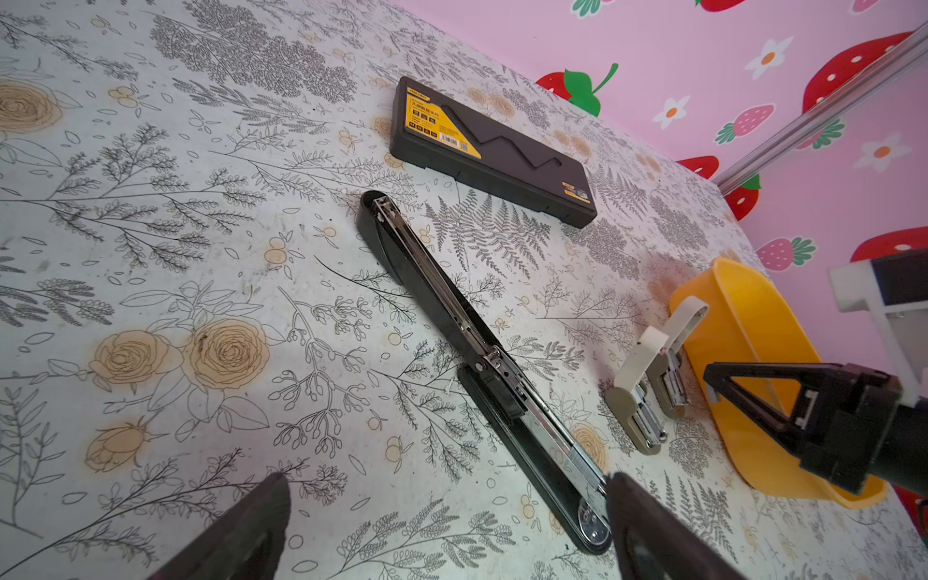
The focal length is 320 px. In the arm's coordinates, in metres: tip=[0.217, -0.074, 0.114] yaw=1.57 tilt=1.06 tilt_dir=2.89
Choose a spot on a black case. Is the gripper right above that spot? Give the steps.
Black case: at (520, 170)
Going straight down, the gripper lands at: (364, 503)
Gap right in the image ≈ 0.122 m
Gap up in the image ≈ 0.290 m
Image right, in the arm's axes = (cos(yaw), sin(yaw)) = (cos(1.57), sin(1.57)) = (0.001, 1.000)
Image up, in the arm's axes = (-sin(yaw), cos(yaw)) = (-1.000, 0.001)
Move = gap right × image right + gap up × image up = 0.122 × (0.001, 1.000) + 0.290 × (-1.000, 0.001) = (-0.290, 0.122) m
Goal = tip + move = (0.217, -0.074) + (-0.290, 0.122) = (-0.073, 0.048) m
Length of the move = √((-0.290)² + 0.122²) = 0.315 m
Lined up (within 0.02 m)? 0.315 ≥ 0.02, so no
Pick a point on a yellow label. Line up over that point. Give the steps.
Yellow label: at (427, 119)
Going straight down, the gripper lands at: (364, 503)
Gap right in the image ≈ 0.013 m
Gap up in the image ≈ 0.299 m
Image right, in the arm's axes = (cos(yaw), sin(yaw)) = (cos(1.57), sin(1.57)) = (0.001, 1.000)
Image up, in the arm's axes = (-sin(yaw), cos(yaw)) = (-1.000, 0.001)
Move = gap right × image right + gap up × image up = 0.013 × (0.001, 1.000) + 0.299 × (-1.000, 0.001) = (-0.299, 0.013) m
Goal = tip + move = (0.217, -0.074) + (-0.299, 0.013) = (-0.082, -0.061) m
Length of the move = √((-0.299)² + 0.013²) = 0.299 m
Lined up already (within 0.02 m)? 0.299 ≥ 0.02, so no
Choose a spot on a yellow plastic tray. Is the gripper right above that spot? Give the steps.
Yellow plastic tray: at (739, 329)
Going straight down, the gripper lands at: (364, 503)
Gap right in the image ≈ 0.352 m
Gap up in the image ≈ 0.145 m
Image right, in the arm's axes = (cos(yaw), sin(yaw)) = (cos(1.57), sin(1.57)) = (0.001, 1.000)
Image up, in the arm's axes = (-sin(yaw), cos(yaw)) = (-1.000, 0.001)
Move = gap right × image right + gap up × image up = 0.352 × (0.001, 1.000) + 0.145 × (-1.000, 0.001) = (-0.145, 0.352) m
Goal = tip + move = (0.217, -0.074) + (-0.145, 0.352) = (0.072, 0.278) m
Length of the move = √((-0.145)² + 0.352²) = 0.381 m
Lined up (within 0.02 m)? 0.381 ≥ 0.02, so no
